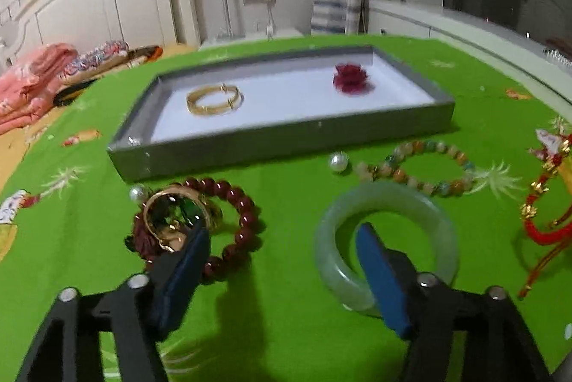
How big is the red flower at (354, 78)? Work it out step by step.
Real span: about 3.7 cm
Endpoints: (333, 78), (367, 78)
Span in pixels = 367 - 333 = 34 px
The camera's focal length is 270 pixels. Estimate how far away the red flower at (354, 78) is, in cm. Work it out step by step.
Distance from the camera = focal length * real span / span in pixels = 270 * 3.7 / 34 = 29.4 cm
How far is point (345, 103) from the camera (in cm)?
25.6
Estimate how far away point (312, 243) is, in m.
0.142
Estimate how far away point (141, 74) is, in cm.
42.2
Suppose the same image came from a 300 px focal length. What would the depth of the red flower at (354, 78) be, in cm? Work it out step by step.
Distance from the camera = focal length * real span / span in pixels = 300 * 3.7 / 34 = 32.6 cm
